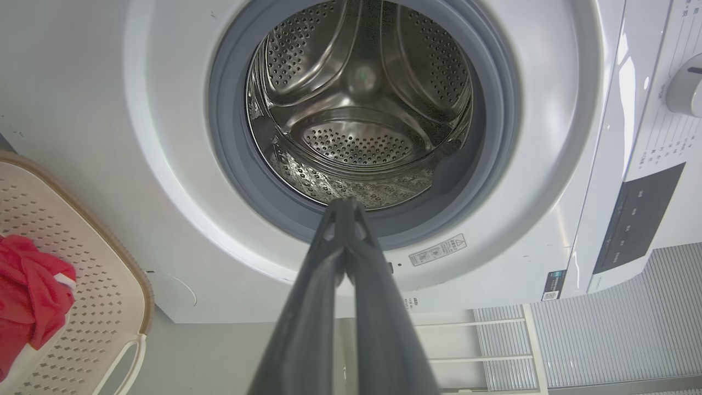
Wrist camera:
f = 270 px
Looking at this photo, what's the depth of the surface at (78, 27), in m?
0.252 m.
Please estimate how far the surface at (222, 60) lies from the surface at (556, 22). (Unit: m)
0.321 m.
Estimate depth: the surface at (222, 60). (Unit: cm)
27.9 cm.
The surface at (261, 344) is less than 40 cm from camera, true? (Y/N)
N.
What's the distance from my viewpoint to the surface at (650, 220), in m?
0.327 m.
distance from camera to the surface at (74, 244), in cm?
34.8 cm.
